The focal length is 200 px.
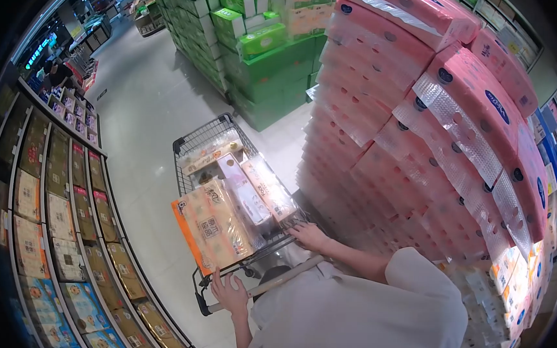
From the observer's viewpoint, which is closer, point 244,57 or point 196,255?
point 196,255

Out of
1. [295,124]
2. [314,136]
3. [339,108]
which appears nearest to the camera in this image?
[339,108]

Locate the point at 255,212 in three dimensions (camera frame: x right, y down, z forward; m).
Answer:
(-0.085, 0.140, 0.717)

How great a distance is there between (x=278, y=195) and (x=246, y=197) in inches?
4.79

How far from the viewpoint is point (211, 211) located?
629 mm

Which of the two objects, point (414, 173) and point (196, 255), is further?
point (196, 255)

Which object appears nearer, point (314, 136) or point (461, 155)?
point (461, 155)

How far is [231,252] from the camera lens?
23.58 inches

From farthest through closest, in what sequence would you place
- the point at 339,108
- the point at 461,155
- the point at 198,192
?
the point at 198,192 > the point at 339,108 > the point at 461,155

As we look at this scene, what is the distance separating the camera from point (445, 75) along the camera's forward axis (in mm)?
231

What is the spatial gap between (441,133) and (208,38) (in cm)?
149.1

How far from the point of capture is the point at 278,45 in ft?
3.808

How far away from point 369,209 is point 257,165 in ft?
1.654

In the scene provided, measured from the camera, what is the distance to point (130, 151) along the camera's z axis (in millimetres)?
1878

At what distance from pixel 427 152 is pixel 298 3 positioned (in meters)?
1.143

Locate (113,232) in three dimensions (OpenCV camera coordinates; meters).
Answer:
(-1.518, 0.525, 1.287)

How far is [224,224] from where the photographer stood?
62.0 centimetres

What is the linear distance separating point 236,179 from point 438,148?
69.4 centimetres

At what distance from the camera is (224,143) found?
2.820 ft

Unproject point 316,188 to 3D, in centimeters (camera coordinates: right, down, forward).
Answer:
(21.3, 8.1, 109.6)

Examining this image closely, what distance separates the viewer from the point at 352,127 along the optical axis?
527mm

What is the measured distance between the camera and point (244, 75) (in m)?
1.308

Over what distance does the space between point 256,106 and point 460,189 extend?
150.5 centimetres
